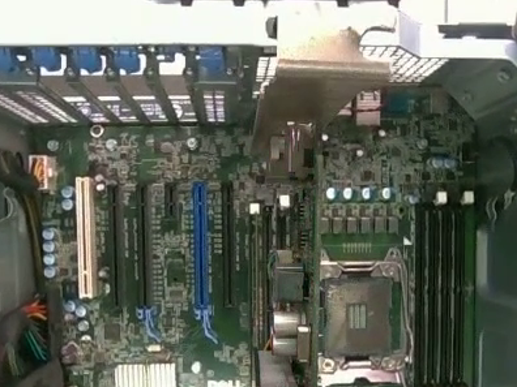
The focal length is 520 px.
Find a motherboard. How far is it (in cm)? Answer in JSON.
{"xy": [172, 223], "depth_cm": 37.6}
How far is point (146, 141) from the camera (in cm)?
37.3
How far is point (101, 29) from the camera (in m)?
0.222
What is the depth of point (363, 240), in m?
0.383
